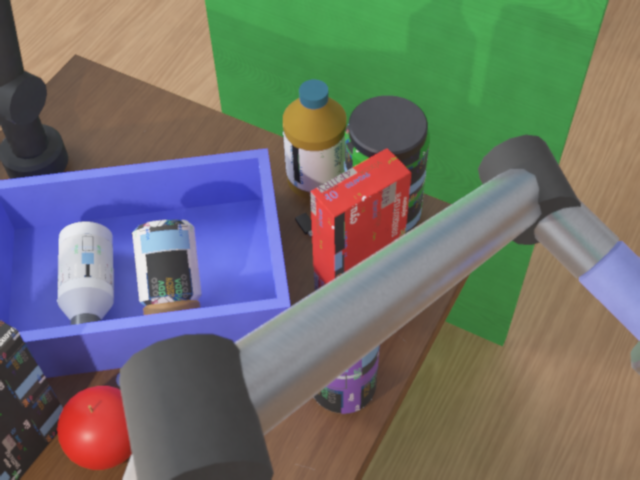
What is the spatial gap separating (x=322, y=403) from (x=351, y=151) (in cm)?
25.0

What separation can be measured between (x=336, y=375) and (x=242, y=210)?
0.596 meters

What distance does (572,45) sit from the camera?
3.844 ft

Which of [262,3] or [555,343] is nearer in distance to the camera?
[262,3]

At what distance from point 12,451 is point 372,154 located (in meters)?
0.433

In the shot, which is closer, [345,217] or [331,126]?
[345,217]

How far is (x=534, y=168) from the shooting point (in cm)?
65.6

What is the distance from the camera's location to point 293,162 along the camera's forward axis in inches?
39.62

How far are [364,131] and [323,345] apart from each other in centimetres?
49.8

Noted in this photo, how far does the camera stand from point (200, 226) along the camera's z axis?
1023mm

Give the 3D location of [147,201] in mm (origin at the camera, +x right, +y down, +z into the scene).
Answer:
(-191, -43, 1019)

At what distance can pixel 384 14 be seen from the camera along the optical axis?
1.291 m

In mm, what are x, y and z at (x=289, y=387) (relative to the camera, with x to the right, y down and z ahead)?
(-14, 67, 416)

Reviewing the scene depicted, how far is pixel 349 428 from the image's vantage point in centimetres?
88.6

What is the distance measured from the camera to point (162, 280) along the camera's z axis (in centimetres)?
89.3

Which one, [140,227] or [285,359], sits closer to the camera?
[285,359]

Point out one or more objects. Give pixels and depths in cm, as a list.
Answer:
- jar (167, 266): 89.5 cm

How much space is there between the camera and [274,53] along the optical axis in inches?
57.93
